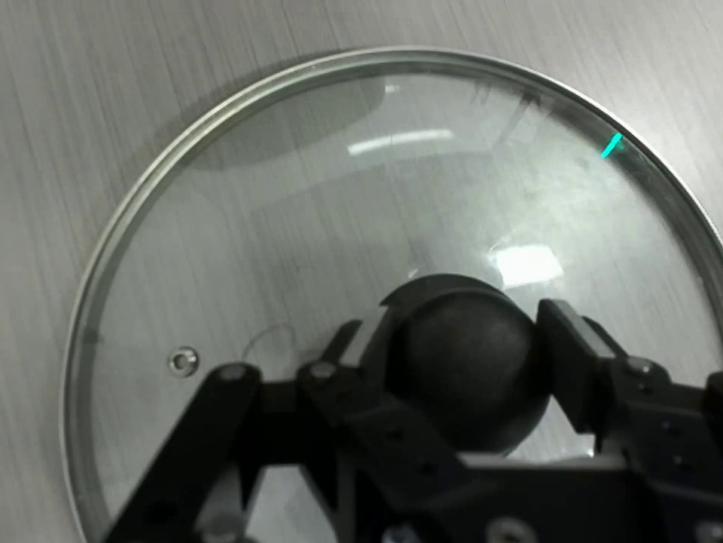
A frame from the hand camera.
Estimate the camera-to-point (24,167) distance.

~21.0 centimetres.

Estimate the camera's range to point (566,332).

~14.7 centimetres.

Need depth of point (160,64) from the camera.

~22.2 centimetres.

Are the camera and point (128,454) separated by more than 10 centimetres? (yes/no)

Yes.

